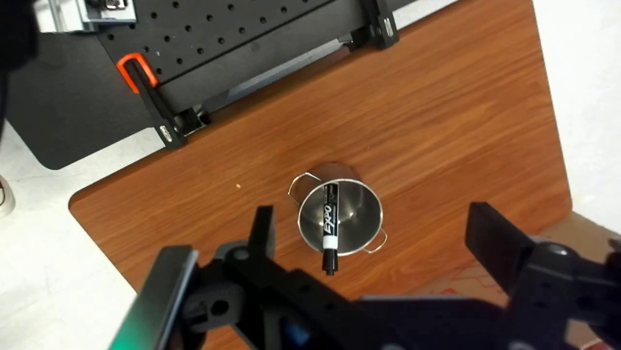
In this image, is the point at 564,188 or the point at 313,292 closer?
the point at 313,292

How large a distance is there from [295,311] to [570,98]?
837 millimetres

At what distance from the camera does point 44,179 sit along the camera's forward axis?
1179 millimetres

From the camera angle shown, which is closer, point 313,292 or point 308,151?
point 313,292

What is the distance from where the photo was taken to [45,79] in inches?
15.08

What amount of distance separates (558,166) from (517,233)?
460mm

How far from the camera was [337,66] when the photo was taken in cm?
41.2

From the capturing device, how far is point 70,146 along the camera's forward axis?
414mm

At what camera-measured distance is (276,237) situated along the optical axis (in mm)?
476

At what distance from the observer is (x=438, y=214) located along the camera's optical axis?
50.0 centimetres

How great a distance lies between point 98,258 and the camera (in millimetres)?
1290

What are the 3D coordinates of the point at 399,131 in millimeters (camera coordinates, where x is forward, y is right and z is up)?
(449, 111, 57)

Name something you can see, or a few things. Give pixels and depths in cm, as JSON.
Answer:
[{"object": "round shiny steel pot", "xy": [364, 213], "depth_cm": 45.0}, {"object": "slim black-and-white marker", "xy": [330, 208], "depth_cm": 41.6}]

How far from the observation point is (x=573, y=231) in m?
0.500

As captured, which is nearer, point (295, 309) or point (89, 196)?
point (295, 309)

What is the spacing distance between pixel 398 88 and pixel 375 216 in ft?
0.513

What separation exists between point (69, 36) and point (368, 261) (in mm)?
449

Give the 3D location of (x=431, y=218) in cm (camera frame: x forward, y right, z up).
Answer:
(50.2, 16.9, -6.0)
